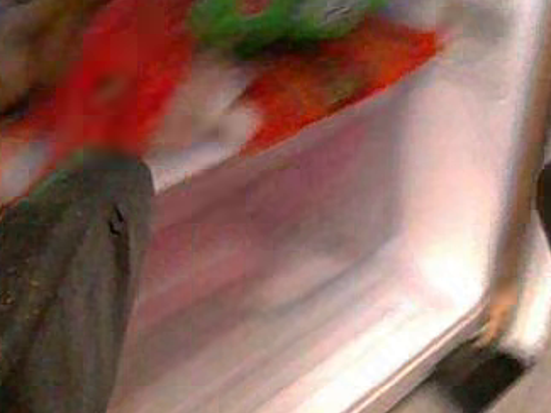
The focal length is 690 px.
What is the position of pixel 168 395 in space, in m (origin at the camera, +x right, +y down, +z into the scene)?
(-0.084, 0.148, 0.563)

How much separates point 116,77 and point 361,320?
15.00 inches

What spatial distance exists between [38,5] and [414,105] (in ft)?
1.01

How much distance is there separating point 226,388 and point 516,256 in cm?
27.7

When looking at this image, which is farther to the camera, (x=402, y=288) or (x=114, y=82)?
(x=402, y=288)

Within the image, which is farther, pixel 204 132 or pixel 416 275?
pixel 416 275

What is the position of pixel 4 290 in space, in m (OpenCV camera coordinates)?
(-0.025, 0.008, 0.066)

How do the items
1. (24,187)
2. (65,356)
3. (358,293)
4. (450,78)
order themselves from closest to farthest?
(65,356), (24,187), (450,78), (358,293)

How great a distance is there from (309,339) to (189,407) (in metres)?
0.13

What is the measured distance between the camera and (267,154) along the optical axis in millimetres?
494

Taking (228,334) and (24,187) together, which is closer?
(24,187)

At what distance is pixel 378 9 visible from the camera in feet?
1.60

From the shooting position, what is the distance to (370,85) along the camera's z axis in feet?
1.55

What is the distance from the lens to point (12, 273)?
0.07 m

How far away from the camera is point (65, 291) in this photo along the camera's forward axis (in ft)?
0.22

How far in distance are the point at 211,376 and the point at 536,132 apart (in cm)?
32.8

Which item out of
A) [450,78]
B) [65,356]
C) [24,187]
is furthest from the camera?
[450,78]

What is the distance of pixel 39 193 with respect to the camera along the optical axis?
8.3 cm

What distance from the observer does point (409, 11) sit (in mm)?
547

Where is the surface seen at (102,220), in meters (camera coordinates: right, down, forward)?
(-0.019, 0.001, 0.078)

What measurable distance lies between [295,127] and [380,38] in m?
0.10

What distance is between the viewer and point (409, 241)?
26.39 inches

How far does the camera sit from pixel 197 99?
433 mm
